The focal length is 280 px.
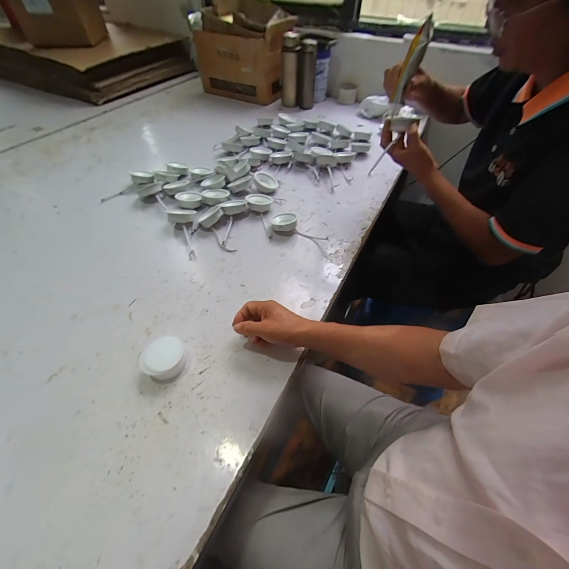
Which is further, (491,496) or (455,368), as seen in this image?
(455,368)

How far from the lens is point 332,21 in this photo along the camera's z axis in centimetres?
113.9

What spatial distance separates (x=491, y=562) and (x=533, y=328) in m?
0.192

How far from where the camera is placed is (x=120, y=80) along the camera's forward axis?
4.376ft

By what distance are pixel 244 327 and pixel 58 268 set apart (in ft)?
1.519

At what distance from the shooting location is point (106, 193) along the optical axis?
2.546 feet

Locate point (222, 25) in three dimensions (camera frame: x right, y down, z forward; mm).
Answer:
(-251, -1055, 1122)

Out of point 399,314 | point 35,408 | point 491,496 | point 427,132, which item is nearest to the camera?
point 491,496

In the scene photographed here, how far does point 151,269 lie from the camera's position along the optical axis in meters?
0.592

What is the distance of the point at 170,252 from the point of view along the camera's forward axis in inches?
24.69

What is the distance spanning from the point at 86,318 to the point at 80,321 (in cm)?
1.0

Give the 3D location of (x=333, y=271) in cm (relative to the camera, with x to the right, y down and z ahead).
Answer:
(10.5, -2.8, 59.6)

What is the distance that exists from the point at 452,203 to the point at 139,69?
1642mm

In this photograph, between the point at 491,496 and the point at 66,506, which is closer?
the point at 491,496

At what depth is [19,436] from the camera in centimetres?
39.0

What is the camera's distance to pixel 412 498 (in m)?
0.275

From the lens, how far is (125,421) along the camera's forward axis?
0.407 m

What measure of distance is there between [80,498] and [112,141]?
3.701ft

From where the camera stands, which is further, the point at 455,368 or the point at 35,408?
the point at 35,408

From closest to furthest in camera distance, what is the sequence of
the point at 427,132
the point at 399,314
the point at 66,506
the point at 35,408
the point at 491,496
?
the point at 491,496, the point at 66,506, the point at 35,408, the point at 399,314, the point at 427,132

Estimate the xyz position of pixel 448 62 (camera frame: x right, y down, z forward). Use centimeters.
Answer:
(61.0, -82.5, 102.5)

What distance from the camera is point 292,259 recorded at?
0.619 metres

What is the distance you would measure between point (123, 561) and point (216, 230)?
57.7 cm
